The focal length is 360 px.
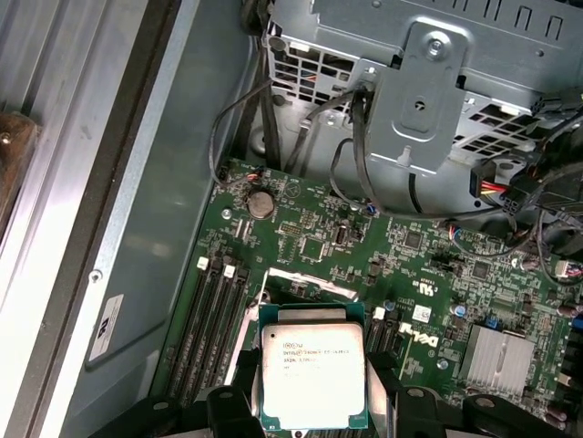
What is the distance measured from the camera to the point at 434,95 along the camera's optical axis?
0.206 metres

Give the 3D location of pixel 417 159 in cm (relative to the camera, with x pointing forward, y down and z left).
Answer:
(20.4, -3.7, -7.2)

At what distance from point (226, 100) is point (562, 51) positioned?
211mm

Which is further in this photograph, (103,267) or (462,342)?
(462,342)

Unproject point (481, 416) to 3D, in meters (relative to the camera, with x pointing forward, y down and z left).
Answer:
(0.098, 0.053, -0.052)

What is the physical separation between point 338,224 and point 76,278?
191 mm

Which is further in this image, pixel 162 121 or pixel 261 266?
pixel 261 266

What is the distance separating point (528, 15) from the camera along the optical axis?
20.9cm

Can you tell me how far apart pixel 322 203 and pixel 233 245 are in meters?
0.077

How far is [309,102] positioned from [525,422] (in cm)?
25.6

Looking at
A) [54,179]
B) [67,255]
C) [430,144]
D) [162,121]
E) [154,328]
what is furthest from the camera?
[54,179]

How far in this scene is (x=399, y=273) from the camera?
0.928 feet

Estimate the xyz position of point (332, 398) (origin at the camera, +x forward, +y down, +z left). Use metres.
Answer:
(0.145, 0.070, -0.017)

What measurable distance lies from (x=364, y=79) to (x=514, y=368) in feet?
0.783

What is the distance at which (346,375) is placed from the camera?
0.476ft

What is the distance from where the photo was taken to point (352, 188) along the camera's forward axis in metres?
0.300

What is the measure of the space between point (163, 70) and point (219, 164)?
146mm

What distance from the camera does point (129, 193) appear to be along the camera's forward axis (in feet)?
0.443

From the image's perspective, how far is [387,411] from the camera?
11.2cm

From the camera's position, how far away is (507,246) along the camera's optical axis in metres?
0.280

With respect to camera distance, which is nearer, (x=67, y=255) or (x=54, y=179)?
(x=67, y=255)

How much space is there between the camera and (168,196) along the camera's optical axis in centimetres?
20.4

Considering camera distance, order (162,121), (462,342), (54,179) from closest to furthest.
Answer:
(162,121) < (462,342) < (54,179)
